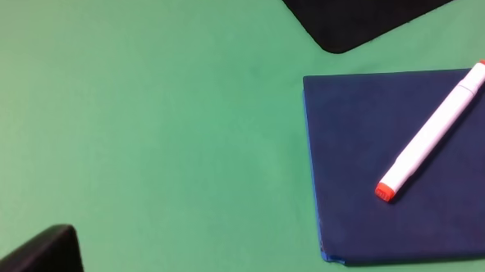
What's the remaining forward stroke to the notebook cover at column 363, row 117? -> About 27.5 cm.
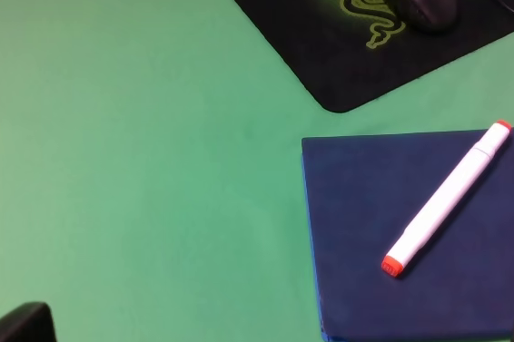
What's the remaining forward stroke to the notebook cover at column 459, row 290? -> About 20.7 cm.
